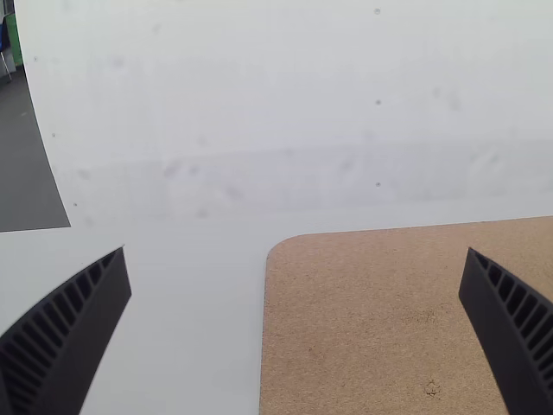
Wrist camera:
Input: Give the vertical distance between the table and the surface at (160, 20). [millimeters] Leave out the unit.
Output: 171
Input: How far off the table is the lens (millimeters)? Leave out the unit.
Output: 282
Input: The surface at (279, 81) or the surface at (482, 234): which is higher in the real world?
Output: surface at (279, 81)
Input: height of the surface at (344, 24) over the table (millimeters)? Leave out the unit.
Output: 136
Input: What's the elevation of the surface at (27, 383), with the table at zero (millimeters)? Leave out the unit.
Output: 216
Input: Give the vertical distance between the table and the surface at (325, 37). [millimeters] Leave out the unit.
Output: 117
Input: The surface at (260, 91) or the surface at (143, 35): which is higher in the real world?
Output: surface at (143, 35)
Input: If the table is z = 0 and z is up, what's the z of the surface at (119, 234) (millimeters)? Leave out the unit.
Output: 0
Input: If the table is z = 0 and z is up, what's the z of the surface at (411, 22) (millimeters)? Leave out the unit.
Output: 139
